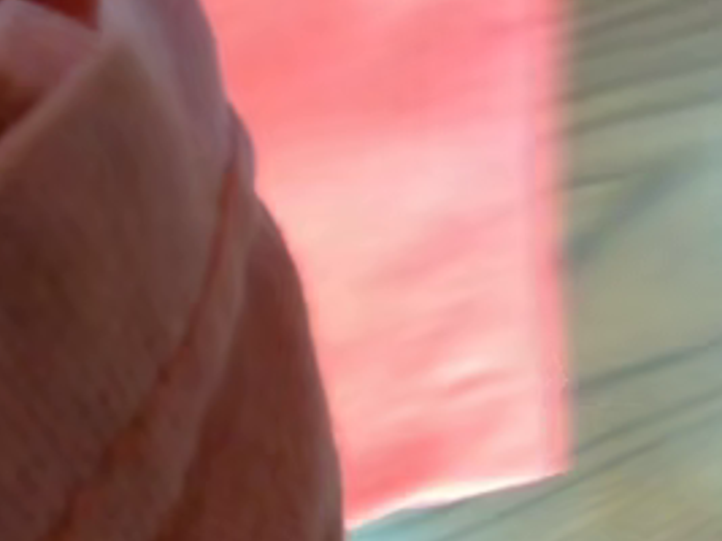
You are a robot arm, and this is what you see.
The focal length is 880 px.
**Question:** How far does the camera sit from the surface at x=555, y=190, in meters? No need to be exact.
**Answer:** 0.25 m

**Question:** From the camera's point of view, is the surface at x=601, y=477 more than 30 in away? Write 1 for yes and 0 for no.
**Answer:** 0

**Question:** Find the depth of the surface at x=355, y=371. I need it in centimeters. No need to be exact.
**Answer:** 24 cm

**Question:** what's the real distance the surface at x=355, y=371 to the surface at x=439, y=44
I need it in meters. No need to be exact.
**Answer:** 0.09 m

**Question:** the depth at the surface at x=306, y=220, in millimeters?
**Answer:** 218 mm

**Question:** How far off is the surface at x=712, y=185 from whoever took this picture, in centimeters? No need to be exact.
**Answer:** 28 cm

